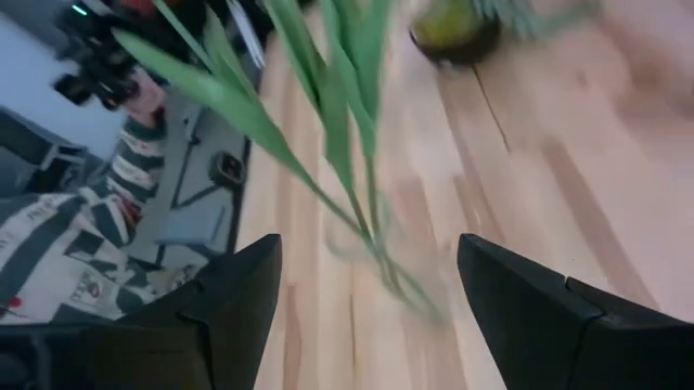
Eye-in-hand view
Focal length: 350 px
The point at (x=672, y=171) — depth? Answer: The camera is 267 millimeters from the point at (x=672, y=171).
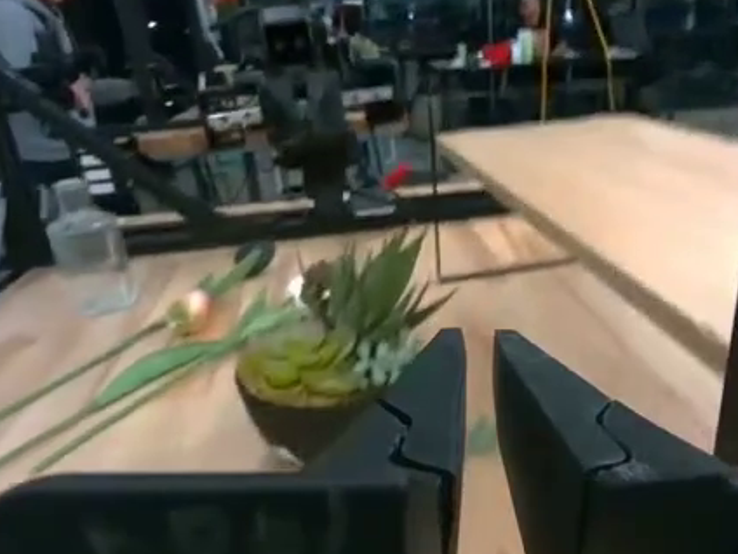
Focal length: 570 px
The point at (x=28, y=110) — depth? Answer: The camera is 669 millimeters from the point at (x=28, y=110).
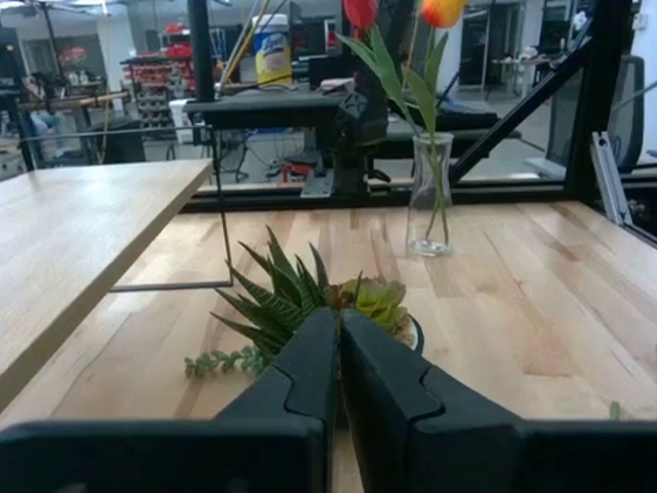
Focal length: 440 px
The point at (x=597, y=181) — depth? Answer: The camera is 748 millimeters from the point at (x=597, y=181).
